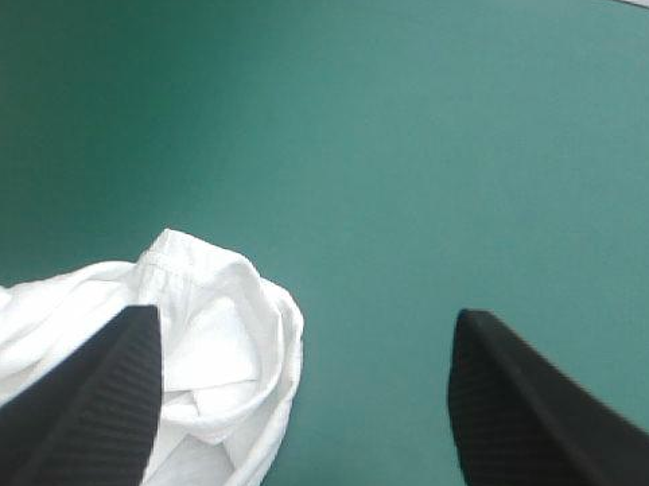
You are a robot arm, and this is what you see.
Would the gripper have to move left or right to meet the bunched cloth at column 213, row 346? Answer: Left.
Determine the axial distance between the fingertips and the bunched cloth at column 213, row 346. No need to be exact. Answer: Roughly 0.15 m.
